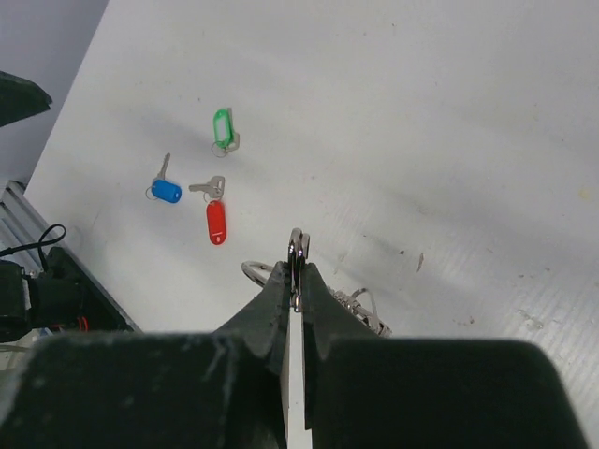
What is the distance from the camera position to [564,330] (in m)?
0.24

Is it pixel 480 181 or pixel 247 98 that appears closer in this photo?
pixel 480 181

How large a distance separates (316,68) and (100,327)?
404 mm

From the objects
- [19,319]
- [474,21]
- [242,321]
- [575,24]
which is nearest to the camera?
[242,321]

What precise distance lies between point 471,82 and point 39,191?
641 mm

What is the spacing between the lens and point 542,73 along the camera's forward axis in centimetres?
26.9

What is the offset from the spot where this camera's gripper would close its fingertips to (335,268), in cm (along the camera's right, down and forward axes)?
(3.2, 2.0, 17.6)

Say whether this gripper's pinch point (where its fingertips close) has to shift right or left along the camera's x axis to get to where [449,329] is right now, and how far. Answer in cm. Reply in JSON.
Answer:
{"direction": "right", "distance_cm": 11.4}

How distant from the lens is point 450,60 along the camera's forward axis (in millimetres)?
303

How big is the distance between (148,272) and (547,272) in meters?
0.40

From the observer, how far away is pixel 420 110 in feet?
1.01

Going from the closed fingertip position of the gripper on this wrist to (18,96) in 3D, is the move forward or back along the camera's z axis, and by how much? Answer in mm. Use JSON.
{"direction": "forward", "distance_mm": 37}

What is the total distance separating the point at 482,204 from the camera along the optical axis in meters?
0.28

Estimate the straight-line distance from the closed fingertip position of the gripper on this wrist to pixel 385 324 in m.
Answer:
0.17

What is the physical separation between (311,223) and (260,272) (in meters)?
0.07

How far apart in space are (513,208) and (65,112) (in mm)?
651

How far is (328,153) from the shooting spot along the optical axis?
0.34 m

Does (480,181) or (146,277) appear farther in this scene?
(146,277)

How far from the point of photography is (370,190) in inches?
12.61

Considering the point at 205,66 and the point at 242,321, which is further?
the point at 205,66

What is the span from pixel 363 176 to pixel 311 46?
0.509 ft

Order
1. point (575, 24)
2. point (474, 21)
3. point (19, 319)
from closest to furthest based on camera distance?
point (575, 24)
point (474, 21)
point (19, 319)

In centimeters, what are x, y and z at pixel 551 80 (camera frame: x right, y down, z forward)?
(18.5, -10.8, 26.6)

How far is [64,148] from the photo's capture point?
0.57 meters

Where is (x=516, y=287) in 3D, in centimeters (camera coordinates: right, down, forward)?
(15.3, 4.3, 25.7)

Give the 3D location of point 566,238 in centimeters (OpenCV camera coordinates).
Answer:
(18.3, 0.8, 24.8)

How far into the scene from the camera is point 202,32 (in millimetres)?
455
